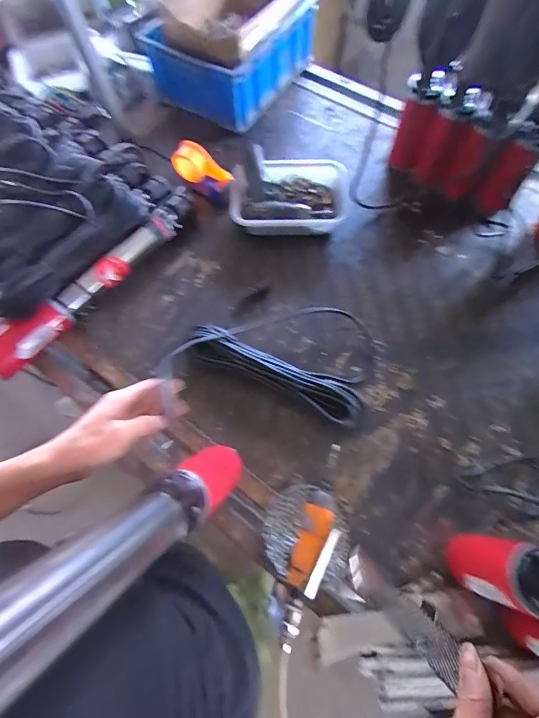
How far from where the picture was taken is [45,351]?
0.682 m

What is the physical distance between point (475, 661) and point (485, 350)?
22.50 inches

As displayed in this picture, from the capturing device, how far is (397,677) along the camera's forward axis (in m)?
0.484

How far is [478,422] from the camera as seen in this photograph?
0.642 metres

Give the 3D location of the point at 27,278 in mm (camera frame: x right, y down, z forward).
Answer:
(-436, -144, 632)

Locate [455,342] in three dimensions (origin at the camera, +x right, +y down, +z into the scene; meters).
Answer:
(0.375, -0.033, 0.706)

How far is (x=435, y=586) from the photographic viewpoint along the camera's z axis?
0.542 meters

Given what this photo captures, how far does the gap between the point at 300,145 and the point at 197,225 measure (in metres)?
0.372

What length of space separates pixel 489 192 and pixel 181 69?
2.607ft

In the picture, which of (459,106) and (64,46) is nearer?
(459,106)

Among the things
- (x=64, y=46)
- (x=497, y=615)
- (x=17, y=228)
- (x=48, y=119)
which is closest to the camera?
(x=497, y=615)

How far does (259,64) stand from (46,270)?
723mm

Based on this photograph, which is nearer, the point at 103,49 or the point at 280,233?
the point at 280,233

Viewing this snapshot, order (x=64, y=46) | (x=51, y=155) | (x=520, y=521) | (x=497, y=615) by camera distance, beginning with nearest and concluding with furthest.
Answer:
(x=497, y=615) < (x=520, y=521) < (x=51, y=155) < (x=64, y=46)

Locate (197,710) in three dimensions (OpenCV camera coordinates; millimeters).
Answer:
(-64, 311, 310)

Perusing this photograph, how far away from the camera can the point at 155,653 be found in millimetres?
301

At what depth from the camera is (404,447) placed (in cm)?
62.9

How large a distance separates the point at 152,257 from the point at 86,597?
2.192 feet

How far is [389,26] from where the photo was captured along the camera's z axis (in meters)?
0.544

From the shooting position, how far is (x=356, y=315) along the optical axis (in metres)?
0.718

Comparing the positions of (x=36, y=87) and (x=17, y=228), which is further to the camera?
(x=36, y=87)

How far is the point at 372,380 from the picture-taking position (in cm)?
66.9

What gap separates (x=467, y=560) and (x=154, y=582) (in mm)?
435
